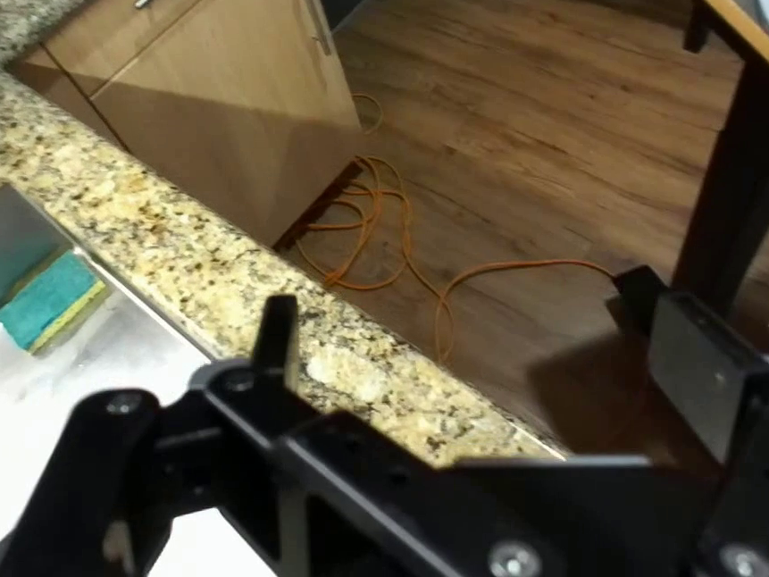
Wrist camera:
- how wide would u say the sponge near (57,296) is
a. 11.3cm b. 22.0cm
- a. 11.3cm
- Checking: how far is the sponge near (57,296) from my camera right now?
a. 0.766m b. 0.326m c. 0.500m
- a. 0.766m
